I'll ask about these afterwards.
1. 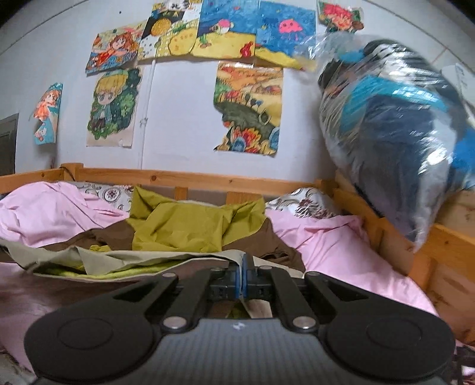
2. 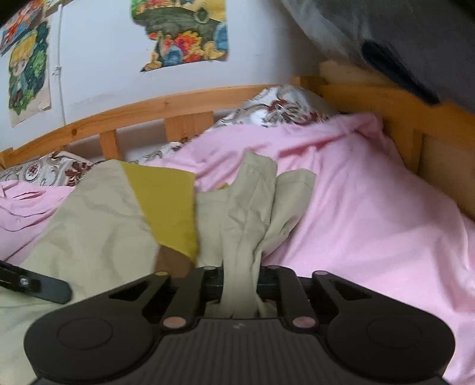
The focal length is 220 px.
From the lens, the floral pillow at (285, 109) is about 32.5 cm away.
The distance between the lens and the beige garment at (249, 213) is 13.4 cm.
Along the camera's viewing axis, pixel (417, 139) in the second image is 20.2 cm out.
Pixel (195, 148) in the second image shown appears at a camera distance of 37.0 cm.
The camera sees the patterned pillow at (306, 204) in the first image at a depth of 59.9 cm.
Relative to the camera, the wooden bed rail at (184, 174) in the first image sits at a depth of 75.6 cm.
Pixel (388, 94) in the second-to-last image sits 30.9 cm from the camera.
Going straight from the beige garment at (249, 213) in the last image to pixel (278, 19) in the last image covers 59.2 cm.
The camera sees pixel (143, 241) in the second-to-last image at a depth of 49.3 cm.
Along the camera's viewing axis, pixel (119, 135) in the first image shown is 79.5 cm out.
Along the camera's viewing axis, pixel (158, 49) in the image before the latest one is 70.6 cm out.
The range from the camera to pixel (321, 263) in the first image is 42.8 cm.
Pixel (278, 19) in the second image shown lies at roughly 42.6 cm from the camera.
